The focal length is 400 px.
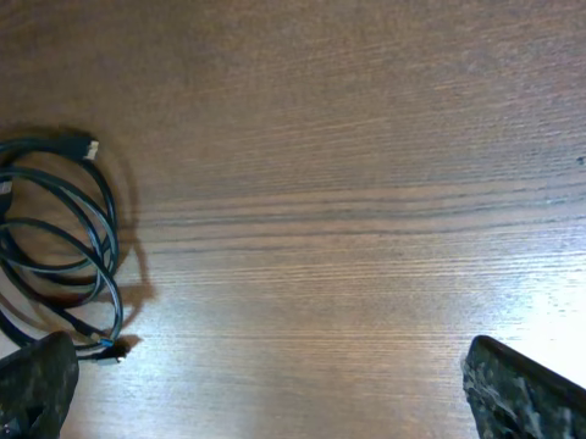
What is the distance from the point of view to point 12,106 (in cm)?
26.6

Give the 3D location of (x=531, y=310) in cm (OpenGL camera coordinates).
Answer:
(13.9, -5.3, -23.9)

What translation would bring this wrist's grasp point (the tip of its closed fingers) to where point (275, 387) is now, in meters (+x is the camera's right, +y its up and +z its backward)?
(-0.008, -0.090, -0.199)

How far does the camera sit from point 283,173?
24.3cm

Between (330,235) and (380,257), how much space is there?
33 mm

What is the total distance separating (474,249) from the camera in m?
0.23

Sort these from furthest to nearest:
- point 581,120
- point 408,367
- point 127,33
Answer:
point 408,367
point 127,33
point 581,120

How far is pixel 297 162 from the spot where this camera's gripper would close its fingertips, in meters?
0.16

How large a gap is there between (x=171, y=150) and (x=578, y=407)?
237mm

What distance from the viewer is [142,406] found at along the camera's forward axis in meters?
0.33

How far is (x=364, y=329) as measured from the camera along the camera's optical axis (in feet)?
0.87

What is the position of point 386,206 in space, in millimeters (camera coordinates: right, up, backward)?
(55, 8, -237)

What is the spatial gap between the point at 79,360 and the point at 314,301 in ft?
0.71

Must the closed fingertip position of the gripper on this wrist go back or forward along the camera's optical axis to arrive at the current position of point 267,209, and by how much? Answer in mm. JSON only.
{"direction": "forward", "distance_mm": 157}

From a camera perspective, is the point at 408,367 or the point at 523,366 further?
the point at 408,367

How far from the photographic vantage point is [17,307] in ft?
1.06

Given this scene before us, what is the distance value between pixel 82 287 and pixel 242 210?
15.2 centimetres

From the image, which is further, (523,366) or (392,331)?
(392,331)

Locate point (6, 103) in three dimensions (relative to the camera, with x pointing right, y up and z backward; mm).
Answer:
(-203, 83, -266)

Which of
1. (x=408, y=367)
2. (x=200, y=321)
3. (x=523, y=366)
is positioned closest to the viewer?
(x=523, y=366)

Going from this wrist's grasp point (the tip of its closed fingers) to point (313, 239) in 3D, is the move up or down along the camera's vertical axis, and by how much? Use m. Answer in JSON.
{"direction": "up", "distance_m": 0.022}

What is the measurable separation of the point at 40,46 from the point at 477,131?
0.27 m

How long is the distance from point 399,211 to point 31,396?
201 millimetres

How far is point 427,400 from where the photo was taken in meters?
0.27

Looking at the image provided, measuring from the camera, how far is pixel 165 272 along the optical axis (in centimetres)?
28.2

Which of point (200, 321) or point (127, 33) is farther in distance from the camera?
point (200, 321)

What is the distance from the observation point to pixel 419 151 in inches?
8.82
